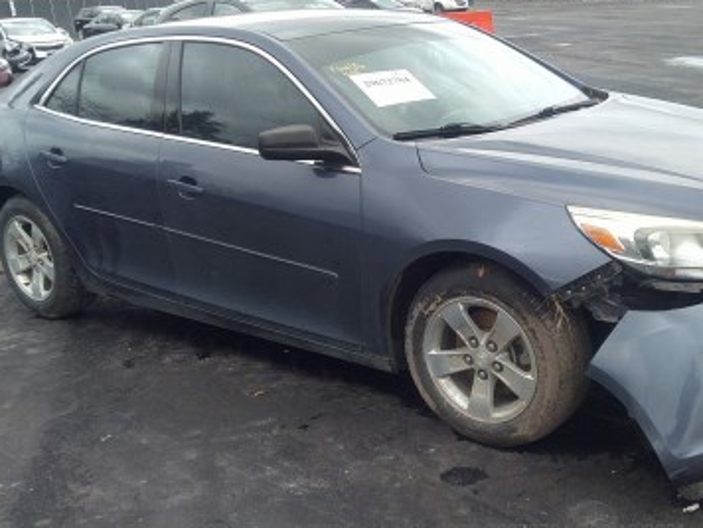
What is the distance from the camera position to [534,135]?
4150 millimetres

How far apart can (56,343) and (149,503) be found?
2132mm

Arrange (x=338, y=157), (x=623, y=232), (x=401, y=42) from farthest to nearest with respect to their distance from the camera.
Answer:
(x=401, y=42) → (x=338, y=157) → (x=623, y=232)

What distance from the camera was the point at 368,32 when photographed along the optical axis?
488 centimetres

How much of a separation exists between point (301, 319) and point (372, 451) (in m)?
0.72

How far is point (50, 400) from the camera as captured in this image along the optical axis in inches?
191

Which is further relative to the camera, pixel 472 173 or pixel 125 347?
pixel 125 347

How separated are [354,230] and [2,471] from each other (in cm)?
171

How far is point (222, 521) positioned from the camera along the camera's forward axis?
3582 mm

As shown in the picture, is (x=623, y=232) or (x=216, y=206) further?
(x=216, y=206)

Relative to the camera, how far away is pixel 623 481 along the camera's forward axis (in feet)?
11.7

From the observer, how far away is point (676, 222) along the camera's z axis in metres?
3.37

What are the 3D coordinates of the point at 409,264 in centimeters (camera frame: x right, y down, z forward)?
(23, 0, 388)

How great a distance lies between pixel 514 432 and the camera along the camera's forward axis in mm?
3755

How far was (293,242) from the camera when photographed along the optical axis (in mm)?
4313

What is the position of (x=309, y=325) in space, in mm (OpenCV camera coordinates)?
(-182, 266, 4376)

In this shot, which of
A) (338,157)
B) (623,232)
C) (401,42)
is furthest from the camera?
(401,42)

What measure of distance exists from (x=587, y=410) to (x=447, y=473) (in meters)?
0.75

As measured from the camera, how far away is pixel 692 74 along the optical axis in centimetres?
1661

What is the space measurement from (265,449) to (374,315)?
0.70 meters

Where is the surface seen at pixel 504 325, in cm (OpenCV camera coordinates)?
(56, 23, 366)

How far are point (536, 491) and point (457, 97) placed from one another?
73.4 inches
